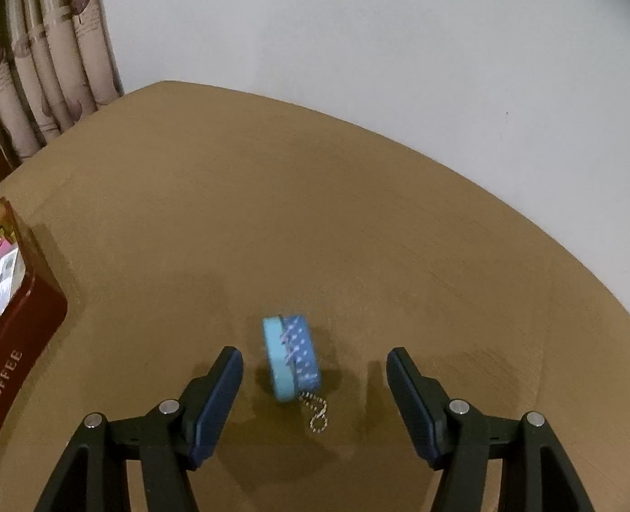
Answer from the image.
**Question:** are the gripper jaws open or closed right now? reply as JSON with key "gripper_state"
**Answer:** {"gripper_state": "open"}

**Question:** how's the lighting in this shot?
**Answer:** Fairly dim, with soft shadows

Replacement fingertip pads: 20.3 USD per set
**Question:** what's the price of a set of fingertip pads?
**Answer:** A set of fingertip pads costs 20.3 USD.

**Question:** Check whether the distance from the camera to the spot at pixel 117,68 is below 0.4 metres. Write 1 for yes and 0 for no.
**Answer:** 0

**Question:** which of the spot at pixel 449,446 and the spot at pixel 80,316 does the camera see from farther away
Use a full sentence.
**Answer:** Comparing the spot at pixel 449,446 with the spot at pixel 80,316, the object at greater depth is the spot at pixel 80,316.

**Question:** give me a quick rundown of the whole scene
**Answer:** A small blue roll-shaped item with white dots and a short metal chain sits on a brown rounded surface, between two black gripper fingers. A dark red box with lettering on it is partly visible at the left edge. Behind the surface there's a plain pale wall and some patterned curtain fabric in the top left.

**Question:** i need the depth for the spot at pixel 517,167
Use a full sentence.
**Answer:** The depth of the spot at pixel 517,167 is 0.226 metres.

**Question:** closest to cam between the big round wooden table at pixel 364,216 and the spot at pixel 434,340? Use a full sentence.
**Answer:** Measured from the camera, the closer of the big round wooden table at pixel 364,216 and the spot at pixel 434,340 is the spot at pixel 434,340.

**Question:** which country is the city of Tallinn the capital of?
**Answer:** Tallinn is the capital of Estonia.

